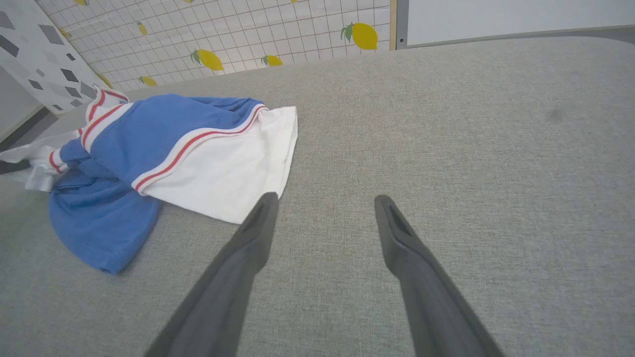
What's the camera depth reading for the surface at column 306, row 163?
Its depth is about 23.7 cm.

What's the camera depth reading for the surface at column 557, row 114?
Its depth is about 21.9 cm.

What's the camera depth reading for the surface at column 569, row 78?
Its depth is about 24.9 cm.

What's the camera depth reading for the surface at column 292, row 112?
Its depth is about 26.8 cm.

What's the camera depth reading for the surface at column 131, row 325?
Its depth is about 18.4 cm.

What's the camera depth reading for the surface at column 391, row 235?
Its depth is about 8.6 cm.

